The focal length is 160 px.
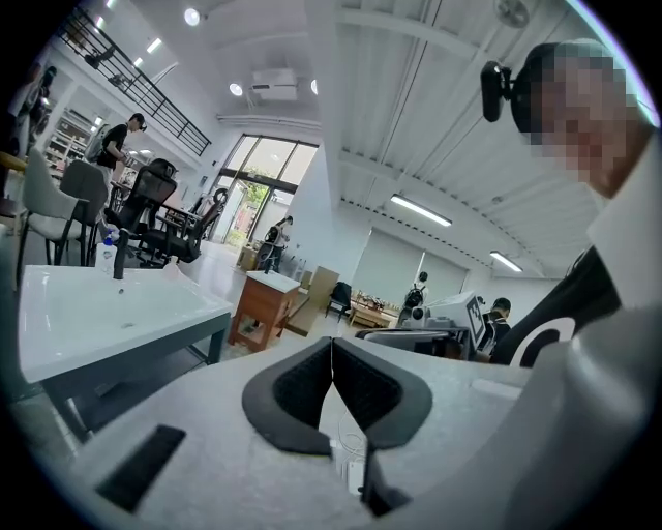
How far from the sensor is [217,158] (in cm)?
463.9

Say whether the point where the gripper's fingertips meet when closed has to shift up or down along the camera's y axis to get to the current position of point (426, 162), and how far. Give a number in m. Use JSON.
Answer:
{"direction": "up", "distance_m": 1.423}

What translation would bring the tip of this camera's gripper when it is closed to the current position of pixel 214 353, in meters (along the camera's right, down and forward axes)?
(-0.598, 0.422, 0.498)

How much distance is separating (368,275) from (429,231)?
2.116 m

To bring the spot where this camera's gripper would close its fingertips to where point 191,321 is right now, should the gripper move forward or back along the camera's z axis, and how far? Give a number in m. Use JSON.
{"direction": "forward", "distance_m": 0.278}

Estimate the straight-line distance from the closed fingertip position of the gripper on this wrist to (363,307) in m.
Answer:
3.934

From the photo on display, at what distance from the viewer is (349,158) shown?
2.251m

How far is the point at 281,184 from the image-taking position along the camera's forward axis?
474.4 cm

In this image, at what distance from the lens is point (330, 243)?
4219mm

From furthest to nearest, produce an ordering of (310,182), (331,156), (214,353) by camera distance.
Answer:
(310,182) → (331,156) → (214,353)

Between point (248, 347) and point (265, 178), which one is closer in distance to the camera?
point (248, 347)

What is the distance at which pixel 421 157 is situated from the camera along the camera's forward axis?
176.6 centimetres

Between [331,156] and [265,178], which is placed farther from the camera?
[265,178]

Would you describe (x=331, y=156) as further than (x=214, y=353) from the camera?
Yes

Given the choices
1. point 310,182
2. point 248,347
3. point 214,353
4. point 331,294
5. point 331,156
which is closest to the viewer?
point 214,353

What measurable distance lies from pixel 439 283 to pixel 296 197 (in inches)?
196.15

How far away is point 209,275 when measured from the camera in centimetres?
211.8

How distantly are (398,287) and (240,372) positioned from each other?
4.590m

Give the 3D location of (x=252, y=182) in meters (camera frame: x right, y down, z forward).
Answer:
(-2.762, -2.697, 4.826)

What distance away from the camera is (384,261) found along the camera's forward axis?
4.221 m

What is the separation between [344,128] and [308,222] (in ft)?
8.873

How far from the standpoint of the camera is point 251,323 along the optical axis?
6.114 feet

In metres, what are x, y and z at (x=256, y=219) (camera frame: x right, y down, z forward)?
(-2.500, -1.307, 4.793)

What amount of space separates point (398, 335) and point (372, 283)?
4218 millimetres

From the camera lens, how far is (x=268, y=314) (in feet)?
4.375

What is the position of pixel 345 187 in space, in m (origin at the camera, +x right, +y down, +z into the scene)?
(0.344, -1.719, 3.545)

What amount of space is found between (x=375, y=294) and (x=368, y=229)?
71.66 inches
